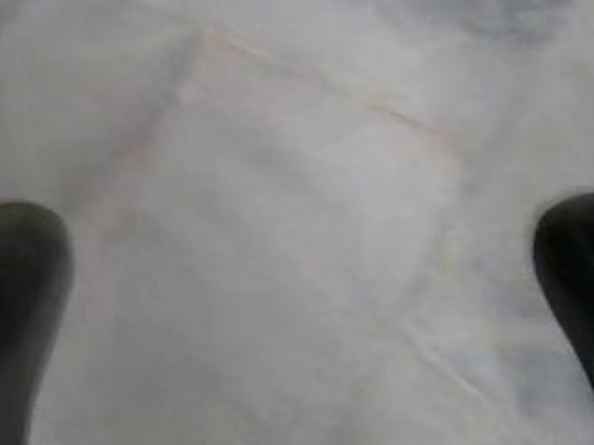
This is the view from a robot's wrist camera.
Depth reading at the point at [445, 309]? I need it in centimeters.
approx. 62.3 centimeters
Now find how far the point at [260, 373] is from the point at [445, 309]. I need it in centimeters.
approx. 16.1 centimeters
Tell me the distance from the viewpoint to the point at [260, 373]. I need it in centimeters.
approx. 61.5 centimeters
